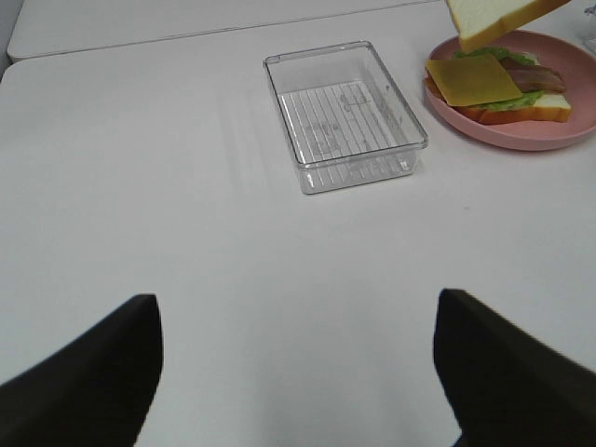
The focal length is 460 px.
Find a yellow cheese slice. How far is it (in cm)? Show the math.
Pixel: (475, 79)
Opposite edges: (436, 84), (511, 76)
Size in the image = sqrt((511 - 436)**2 + (84 - 76)**2) = 75 px
Physical size ~ 8.6 cm
Distance from the camera = focal length * physical size / size in the image = 460 * 8.6 / 75 = 52.7 cm
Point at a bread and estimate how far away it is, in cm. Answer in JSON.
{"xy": [482, 20], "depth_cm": 43.0}
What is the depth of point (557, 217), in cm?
44.4
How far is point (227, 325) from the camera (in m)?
0.38
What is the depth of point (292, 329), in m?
0.38
